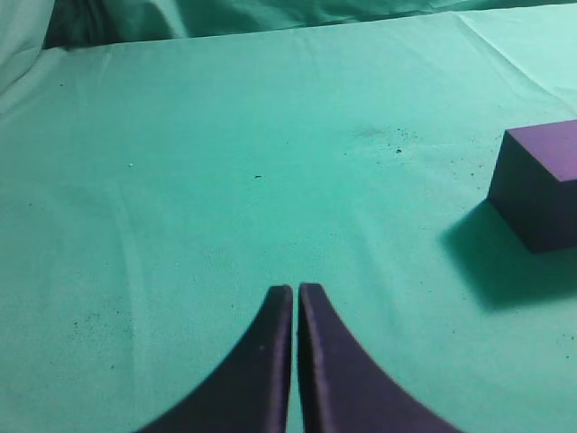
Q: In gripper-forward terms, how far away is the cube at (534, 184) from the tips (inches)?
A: Counting only the direction the gripper points, the cube at (534, 184) is ahead of the jaw tips by 6.9 inches.
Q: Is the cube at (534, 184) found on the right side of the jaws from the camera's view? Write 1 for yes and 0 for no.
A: 1
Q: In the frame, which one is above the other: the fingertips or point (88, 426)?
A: The fingertips appear above point (88, 426) in the frame.
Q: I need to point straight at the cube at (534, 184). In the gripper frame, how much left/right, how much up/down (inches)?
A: The sideways and vertical offset from the gripper's axis to the cube at (534, 184) is 6.1 inches right and 0.8 inches down.
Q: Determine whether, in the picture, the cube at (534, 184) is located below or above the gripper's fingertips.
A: The cube at (534, 184) appears above the gripper's fingertips in the picture.
